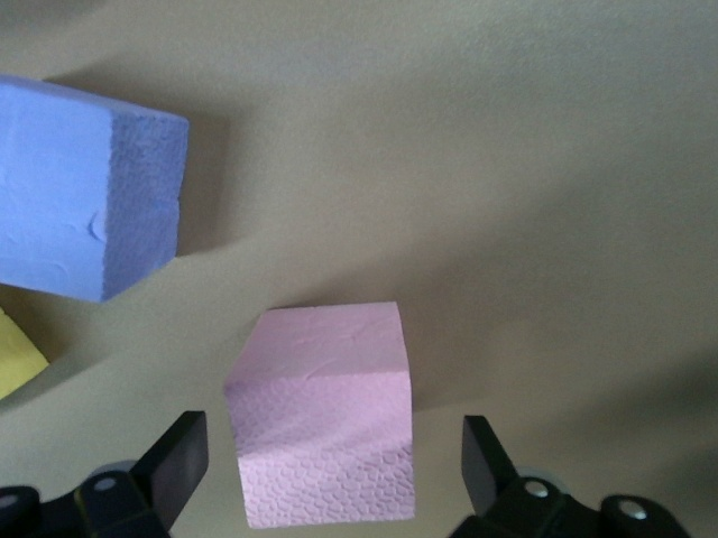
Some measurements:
Query: To keep the yellow block at x=20, y=359 from colliding with the purple block at x=318, y=387, which sideways direction in the image should it not be moved, left or right?
Result: right
Query: Which side of the photo is the yellow block at x=20, y=359 not on, left or right?
Result: right
